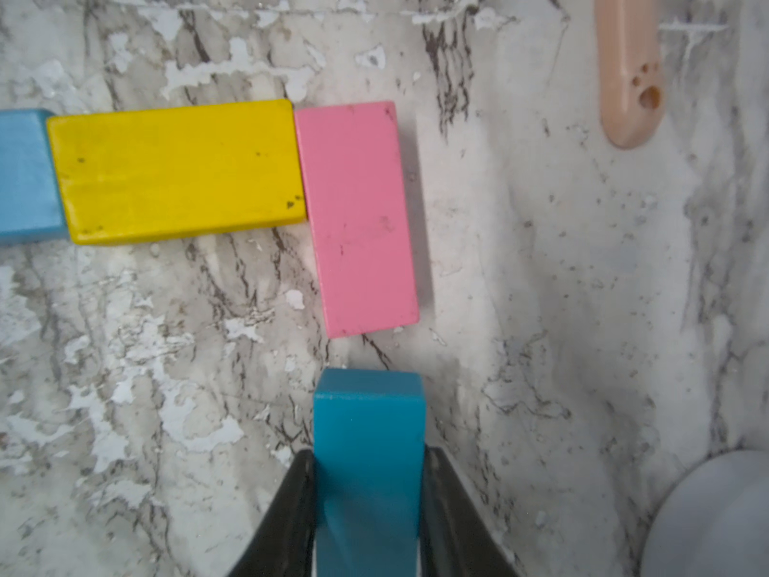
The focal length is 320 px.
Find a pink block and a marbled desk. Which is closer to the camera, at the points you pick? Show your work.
Pink block: pixel (357, 214), depth ≈ 9.2 cm
Marbled desk: pixel (546, 300), depth ≈ 12.0 cm
Depths: 9.2 < 12.0
Closer: pink block
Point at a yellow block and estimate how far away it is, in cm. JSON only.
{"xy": [177, 170], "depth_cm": 8.4}
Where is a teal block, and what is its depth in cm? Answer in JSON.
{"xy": [369, 419], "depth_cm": 8.4}
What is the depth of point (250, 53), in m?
0.098
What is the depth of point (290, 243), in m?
0.105
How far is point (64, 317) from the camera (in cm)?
9.7
